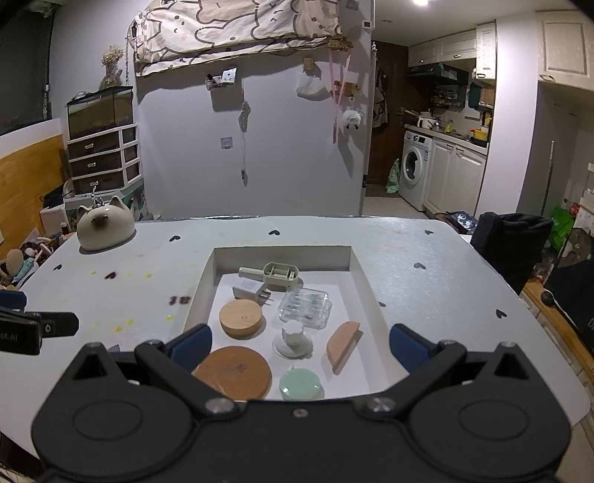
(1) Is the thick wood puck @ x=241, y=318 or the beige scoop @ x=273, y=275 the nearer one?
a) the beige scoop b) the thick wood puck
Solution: b
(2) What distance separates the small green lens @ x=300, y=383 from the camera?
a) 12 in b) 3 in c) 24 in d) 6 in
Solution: a
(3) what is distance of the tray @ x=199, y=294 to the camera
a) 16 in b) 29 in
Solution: a
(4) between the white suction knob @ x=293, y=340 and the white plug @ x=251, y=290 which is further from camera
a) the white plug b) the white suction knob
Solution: a
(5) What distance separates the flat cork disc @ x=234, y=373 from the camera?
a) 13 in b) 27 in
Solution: a
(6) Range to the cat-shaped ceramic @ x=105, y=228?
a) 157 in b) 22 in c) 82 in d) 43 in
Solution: b
